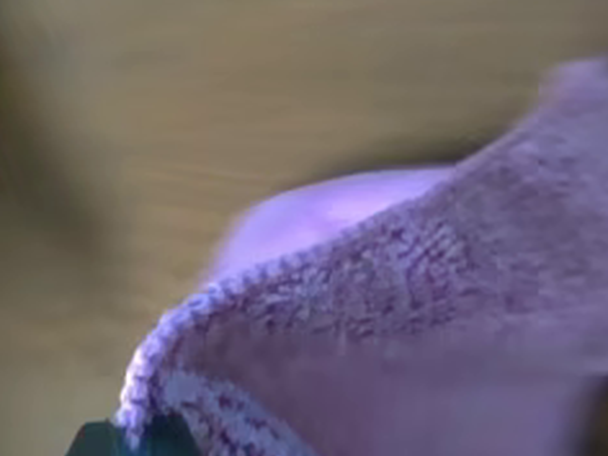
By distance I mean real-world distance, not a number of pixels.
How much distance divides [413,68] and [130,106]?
0.124 metres

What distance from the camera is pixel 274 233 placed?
32.6 cm

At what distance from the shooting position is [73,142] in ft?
1.224

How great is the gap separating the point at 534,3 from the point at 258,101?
10.7 cm

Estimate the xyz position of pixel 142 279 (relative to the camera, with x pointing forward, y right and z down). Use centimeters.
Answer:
(34.3, -6.7, 2.1)

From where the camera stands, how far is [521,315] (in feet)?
0.848

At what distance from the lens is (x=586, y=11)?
0.312 metres

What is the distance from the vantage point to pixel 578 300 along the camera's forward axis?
0.267m

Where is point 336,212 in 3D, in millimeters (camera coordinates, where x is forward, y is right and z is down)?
(320, 10, -6)

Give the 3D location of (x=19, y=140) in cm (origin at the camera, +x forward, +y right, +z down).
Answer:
(38.5, -13.7, -4.2)

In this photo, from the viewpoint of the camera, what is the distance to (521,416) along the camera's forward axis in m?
0.269

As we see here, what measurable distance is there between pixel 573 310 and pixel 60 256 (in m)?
0.206

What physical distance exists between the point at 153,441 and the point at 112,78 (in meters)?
0.312

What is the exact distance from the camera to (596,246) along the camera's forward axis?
0.879 feet

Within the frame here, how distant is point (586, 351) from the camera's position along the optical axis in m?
0.274

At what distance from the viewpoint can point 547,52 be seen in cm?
31.3

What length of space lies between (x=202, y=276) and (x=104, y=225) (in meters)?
0.054
